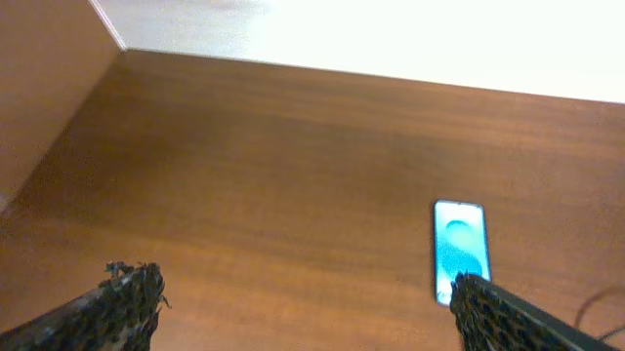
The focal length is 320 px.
- fingertip plane to the phone: 31 cm
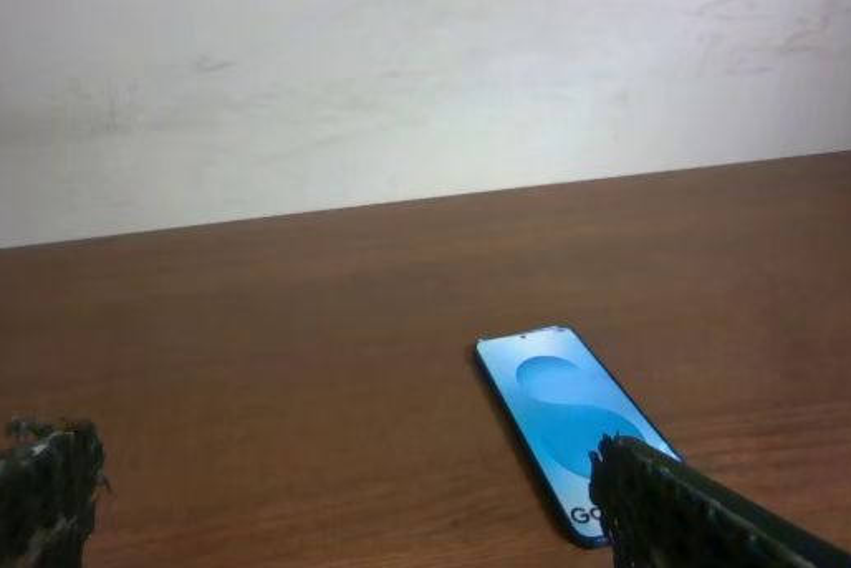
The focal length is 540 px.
- fingertip plane to the phone: 19 cm
